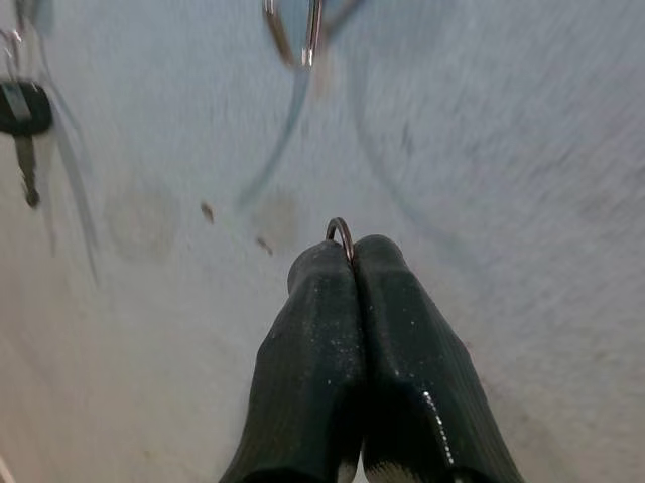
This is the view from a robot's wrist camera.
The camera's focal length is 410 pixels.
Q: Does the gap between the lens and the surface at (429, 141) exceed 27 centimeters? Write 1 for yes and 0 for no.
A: 0
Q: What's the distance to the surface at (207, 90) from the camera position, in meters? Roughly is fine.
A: Roughly 0.17 meters from the viewpoint.
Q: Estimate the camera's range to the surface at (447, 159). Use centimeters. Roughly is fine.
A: 11 centimeters, roughly.
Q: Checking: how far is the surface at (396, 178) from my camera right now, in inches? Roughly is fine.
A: Roughly 5 inches.
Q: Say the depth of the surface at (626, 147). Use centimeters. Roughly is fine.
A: I'd estimate 9 centimeters.
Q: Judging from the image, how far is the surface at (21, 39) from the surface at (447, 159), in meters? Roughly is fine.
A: Roughly 0.29 meters in a straight line.
